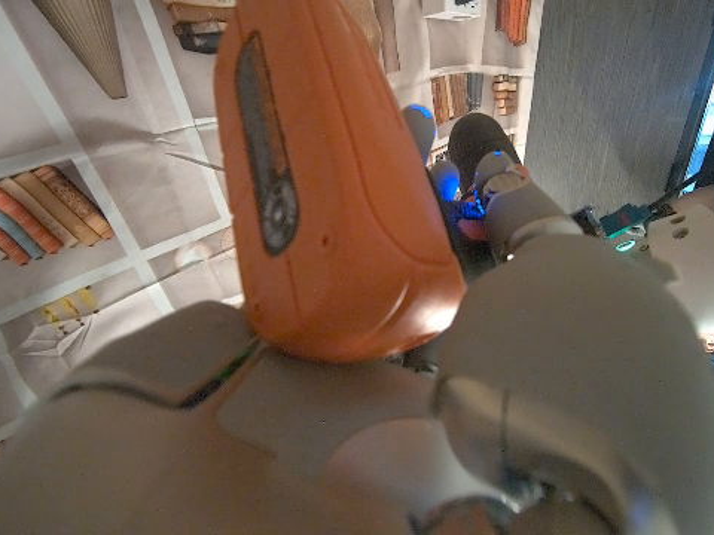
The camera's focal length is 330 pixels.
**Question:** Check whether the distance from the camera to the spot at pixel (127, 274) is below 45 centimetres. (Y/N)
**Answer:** N

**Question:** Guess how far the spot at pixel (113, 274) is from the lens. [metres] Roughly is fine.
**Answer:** around 0.57 metres

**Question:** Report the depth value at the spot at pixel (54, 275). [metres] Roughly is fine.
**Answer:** around 0.54 metres

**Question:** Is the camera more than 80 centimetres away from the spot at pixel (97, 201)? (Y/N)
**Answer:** N

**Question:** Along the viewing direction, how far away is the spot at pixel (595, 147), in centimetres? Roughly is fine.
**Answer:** around 161 centimetres

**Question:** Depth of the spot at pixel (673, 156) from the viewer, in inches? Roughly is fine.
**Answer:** around 54 inches

